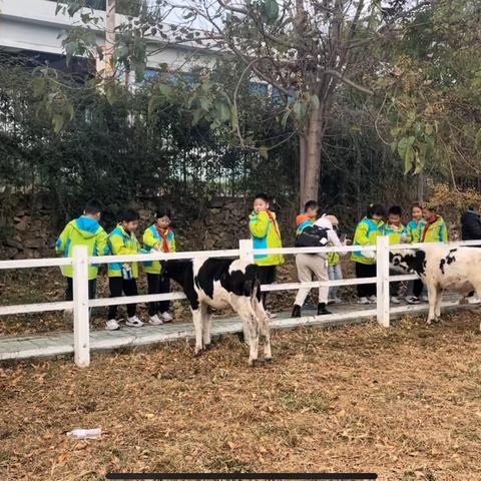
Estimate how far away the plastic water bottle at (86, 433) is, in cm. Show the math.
Edge pixels: (66, 434), (101, 433)
Real size ≈ 27.4 cm
Size in the image = √((101 − 66)² + (434 − 433)²) = 35 px
Focal length ≈ 580 px
Depth = focal length × real size ÷ size in the image = 580 × 27.4 ÷ 35 = 454.1 cm
